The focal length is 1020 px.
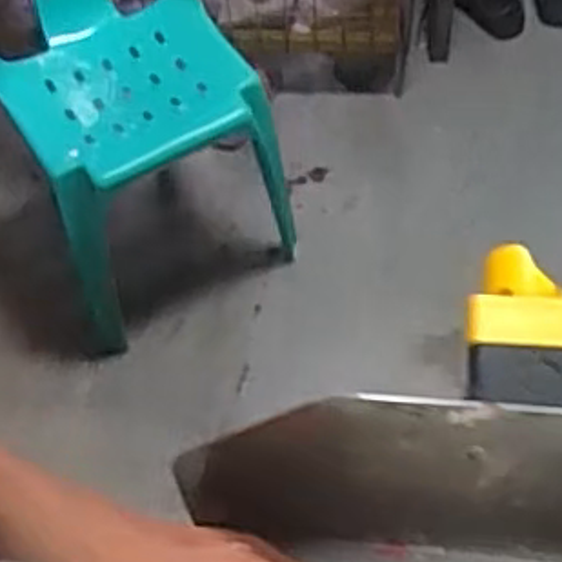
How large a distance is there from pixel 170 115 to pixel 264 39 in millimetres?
546

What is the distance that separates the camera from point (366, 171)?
2078 millimetres

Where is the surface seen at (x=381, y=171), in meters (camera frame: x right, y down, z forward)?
(0.205, -0.224, 2.078)

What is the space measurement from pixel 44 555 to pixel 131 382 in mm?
1296

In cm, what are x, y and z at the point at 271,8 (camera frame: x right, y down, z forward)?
(-2.0, -59.9, 220.7)

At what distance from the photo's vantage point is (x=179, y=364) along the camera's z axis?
1.820 meters

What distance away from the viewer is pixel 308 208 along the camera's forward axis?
2051 millimetres

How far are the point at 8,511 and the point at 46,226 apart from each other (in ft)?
5.131

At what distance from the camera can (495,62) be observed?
2236 millimetres

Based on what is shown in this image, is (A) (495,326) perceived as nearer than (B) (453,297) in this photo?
Yes

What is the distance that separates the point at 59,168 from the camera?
1612mm

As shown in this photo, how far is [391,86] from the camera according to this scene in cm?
214.3

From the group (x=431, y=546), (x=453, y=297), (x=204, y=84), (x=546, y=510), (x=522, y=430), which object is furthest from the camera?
(x=453, y=297)

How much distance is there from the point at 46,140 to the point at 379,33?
2.509 feet

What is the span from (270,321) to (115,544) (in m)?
1.411

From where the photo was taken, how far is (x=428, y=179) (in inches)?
80.84

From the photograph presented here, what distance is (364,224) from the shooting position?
6.704 ft

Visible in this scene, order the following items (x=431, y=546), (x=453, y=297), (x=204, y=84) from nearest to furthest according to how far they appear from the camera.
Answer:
1. (x=431, y=546)
2. (x=204, y=84)
3. (x=453, y=297)

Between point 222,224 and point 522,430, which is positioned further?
point 222,224

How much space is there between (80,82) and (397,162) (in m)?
0.680

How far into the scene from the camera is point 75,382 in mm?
1841

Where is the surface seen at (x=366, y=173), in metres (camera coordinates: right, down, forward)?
(0.175, -0.220, 2.076)

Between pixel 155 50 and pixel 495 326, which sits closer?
pixel 495 326
